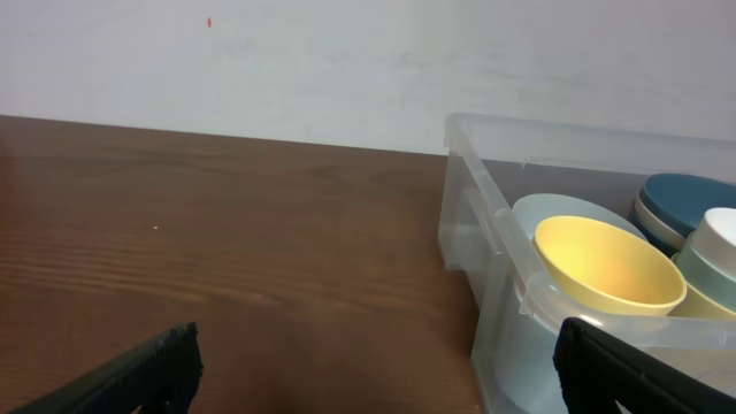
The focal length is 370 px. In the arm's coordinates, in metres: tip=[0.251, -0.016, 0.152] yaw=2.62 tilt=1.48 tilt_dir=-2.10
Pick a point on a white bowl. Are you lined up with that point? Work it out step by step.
White bowl: pixel (714, 236)
Where the gripper would land if lowered straight down: below the picture
Error right in the picture ≈ 0.226 m
Error up in the picture ≈ 0.129 m
Picture right, in the arm's axes = (cos(yaw), sin(yaw)) = (cos(2.62), sin(2.62)) = (-0.867, 0.498)
Picture up, in the arm's axes = (-sin(yaw), cos(yaw)) = (-0.498, -0.867)
Move = error right · picture right + error up · picture up = 0.226 · (-0.867, 0.498) + 0.129 · (-0.498, -0.867) = (-0.260, 0.001) m
Target = tip + move = (0.251, -0.016) + (-0.260, 0.001) = (-0.009, -0.015) m
Length of the move = √((-0.260)² + 0.001²) = 0.260 m
Lined up (within 0.02 m)? 0.260 ≥ 0.02, so no
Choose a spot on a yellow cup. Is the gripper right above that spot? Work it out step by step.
Yellow cup: pixel (610, 269)
Where the gripper would land if lowered straight down: below the picture
Error right in the picture ≈ 0.156 m
Error up in the picture ≈ 0.112 m
Picture right, in the arm's axes = (cos(yaw), sin(yaw)) = (cos(2.62), sin(2.62)) = (-0.867, 0.498)
Picture up, in the arm's axes = (-sin(yaw), cos(yaw)) = (-0.498, -0.867)
Move = error right · picture right + error up · picture up = 0.156 · (-0.867, 0.498) + 0.112 · (-0.498, -0.867) = (-0.191, -0.019) m
Target = tip + move = (0.251, -0.016) + (-0.191, -0.019) = (0.060, -0.035) m
Length of the move = √((-0.191)² + (-0.019)²) = 0.192 m
Lined up (within 0.02 m)? 0.192 ≥ 0.02, so no
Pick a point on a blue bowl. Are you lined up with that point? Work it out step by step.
Blue bowl: pixel (679, 196)
Where the gripper would land if lowered straight down: below the picture
Error right in the picture ≈ 0.299 m
Error up in the picture ≈ 0.239 m
Picture right, in the arm's axes = (cos(yaw), sin(yaw)) = (cos(2.62), sin(2.62)) = (-0.867, 0.498)
Picture up, in the arm's axes = (-sin(yaw), cos(yaw)) = (-0.498, -0.867)
Move = error right · picture right + error up · picture up = 0.299 · (-0.867, 0.498) + 0.239 · (-0.498, -0.867) = (-0.378, -0.058) m
Target = tip + move = (0.251, -0.016) + (-0.378, -0.058) = (-0.127, -0.074) m
Length of the move = √((-0.378)² + (-0.058)²) = 0.382 m
Lined up (within 0.02 m)? 0.382 ≥ 0.02, so no
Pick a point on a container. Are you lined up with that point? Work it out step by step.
Container: pixel (518, 159)
Where the gripper would land if lowered straight down: below the picture
Error right in the picture ≈ 0.157 m
Error up in the picture ≈ 0.283 m
Picture right, in the arm's axes = (cos(yaw), sin(yaw)) = (cos(2.62), sin(2.62)) = (-0.867, 0.498)
Picture up, in the arm's axes = (-sin(yaw), cos(yaw)) = (-0.498, -0.867)
Move = error right · picture right + error up · picture up = 0.157 · (-0.867, 0.498) + 0.283 · (-0.498, -0.867) = (-0.277, -0.167) m
Target = tip + move = (0.251, -0.016) + (-0.277, -0.167) = (-0.026, -0.183) m
Length of the move = √((-0.277)² + (-0.167)²) = 0.323 m
Lined up (within 0.02 m)? 0.323 ≥ 0.02, so no
